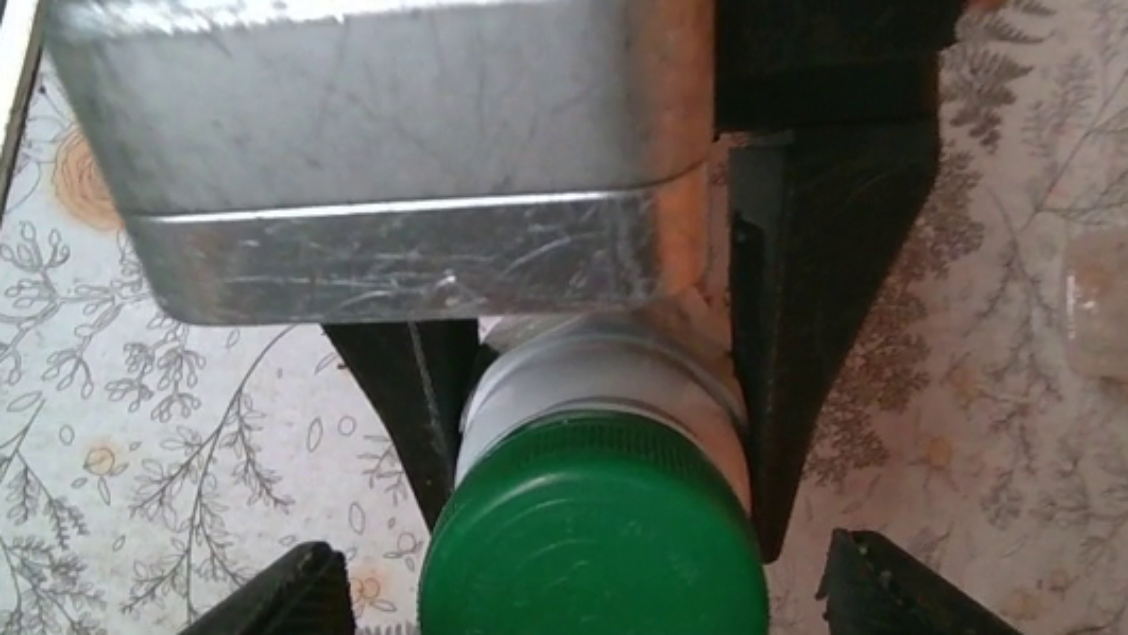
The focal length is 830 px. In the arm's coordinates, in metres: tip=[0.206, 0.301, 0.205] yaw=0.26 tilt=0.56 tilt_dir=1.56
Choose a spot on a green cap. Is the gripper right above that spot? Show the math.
Green cap: pixel (597, 606)
Spot straight below the gripper: (587, 573)
Offset right in the picture ~ 0.000 m
Offset up in the picture ~ -0.003 m
Picture right, in the arm's axes = (cos(yaw), sin(yaw)) = (cos(0.26), sin(0.26)) = (0.966, 0.257)
Picture up, in the arm's axes = (-sin(yaw), cos(yaw)) = (-0.257, 0.966)
Move = offset right * picture right + offset up * picture up = 0.000 * (0.966, 0.257) + (-0.003) * (-0.257, 0.966) = (0.001, -0.003) m
Goal = tip + move = (0.206, 0.301) + (0.001, -0.003) = (0.207, 0.298) m
Length of the move = sqrt(0.001**2 + (-0.003)**2) = 0.003 m
Lined up (within 0.02 m)? 0.003 < 0.02, so yes
